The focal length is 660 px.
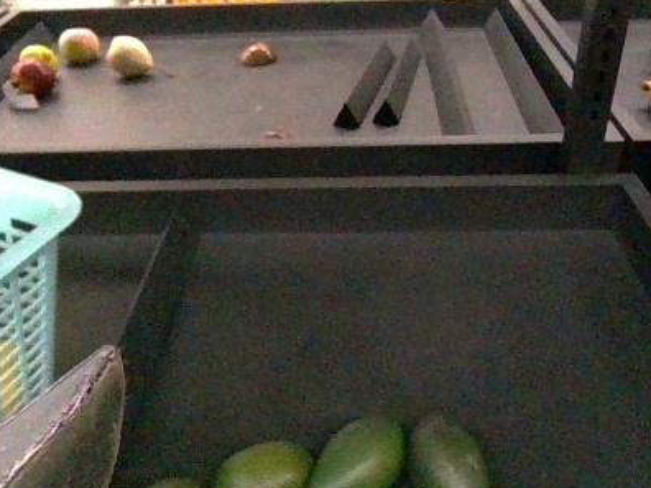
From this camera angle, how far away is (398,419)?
0.594 m

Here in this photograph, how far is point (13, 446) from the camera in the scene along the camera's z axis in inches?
3.02

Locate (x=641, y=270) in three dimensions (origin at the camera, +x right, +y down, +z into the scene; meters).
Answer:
(0.367, 0.031, 0.751)

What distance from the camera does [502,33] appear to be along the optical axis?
55.13 inches

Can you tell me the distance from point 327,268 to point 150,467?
322 millimetres

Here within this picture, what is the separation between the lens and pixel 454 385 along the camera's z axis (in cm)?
63.1

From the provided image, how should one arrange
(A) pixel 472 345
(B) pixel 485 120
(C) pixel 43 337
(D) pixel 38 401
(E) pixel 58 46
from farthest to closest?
(E) pixel 58 46, (B) pixel 485 120, (A) pixel 472 345, (C) pixel 43 337, (D) pixel 38 401

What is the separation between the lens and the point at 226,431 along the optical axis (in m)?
0.592

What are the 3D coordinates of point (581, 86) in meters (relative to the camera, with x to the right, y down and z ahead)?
(0.308, -0.190, 0.776)

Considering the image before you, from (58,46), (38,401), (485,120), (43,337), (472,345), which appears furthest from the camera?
(58,46)

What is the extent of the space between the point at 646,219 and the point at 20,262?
0.652 meters

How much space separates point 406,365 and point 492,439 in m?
0.115

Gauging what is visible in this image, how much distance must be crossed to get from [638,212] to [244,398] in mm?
500

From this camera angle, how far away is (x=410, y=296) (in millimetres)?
748

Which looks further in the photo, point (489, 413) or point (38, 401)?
point (489, 413)

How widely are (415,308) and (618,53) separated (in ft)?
1.242

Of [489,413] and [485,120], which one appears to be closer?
[489,413]

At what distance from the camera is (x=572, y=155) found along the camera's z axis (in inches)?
32.72

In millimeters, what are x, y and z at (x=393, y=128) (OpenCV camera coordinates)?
(117, -197, 1117)

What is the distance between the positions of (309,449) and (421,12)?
4.057 ft

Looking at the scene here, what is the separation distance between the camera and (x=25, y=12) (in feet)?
5.146

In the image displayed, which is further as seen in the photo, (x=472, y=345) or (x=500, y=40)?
(x=500, y=40)

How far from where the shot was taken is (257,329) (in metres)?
0.710
